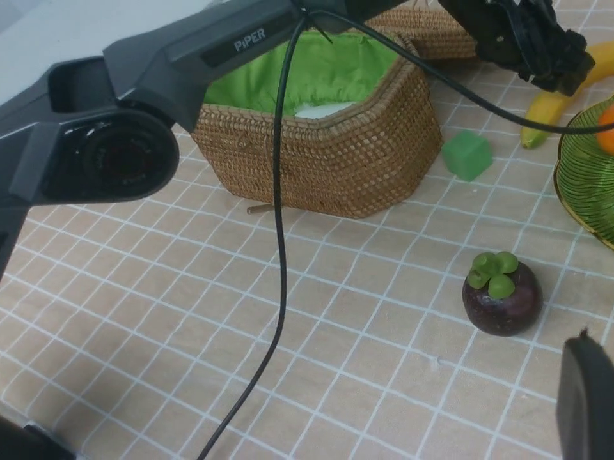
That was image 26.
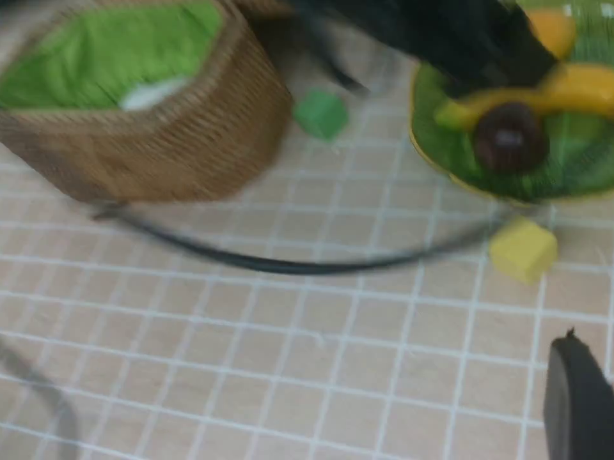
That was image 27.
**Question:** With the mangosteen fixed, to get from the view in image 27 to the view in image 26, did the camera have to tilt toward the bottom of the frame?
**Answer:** No

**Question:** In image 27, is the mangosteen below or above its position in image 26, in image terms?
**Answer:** Above

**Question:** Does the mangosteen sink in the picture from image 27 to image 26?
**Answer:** Yes

